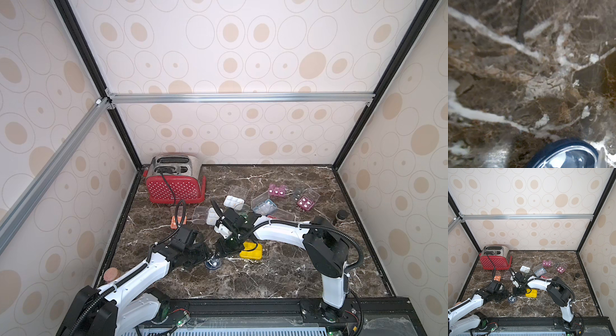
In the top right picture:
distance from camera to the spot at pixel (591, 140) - 5.6 in
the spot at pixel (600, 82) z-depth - 5.4 in
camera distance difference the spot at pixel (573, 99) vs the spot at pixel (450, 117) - 1.2 in
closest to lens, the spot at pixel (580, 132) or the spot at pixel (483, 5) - the spot at pixel (483, 5)
